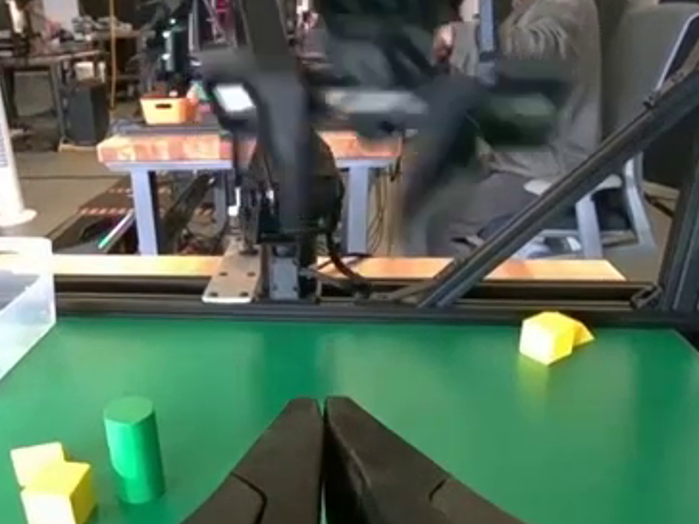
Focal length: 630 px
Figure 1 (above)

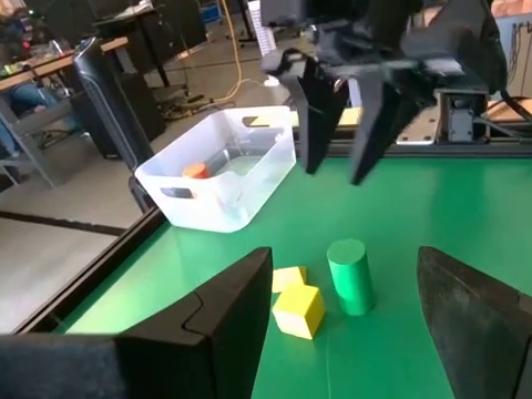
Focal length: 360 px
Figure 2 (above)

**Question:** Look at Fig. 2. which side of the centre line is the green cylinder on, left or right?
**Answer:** Right

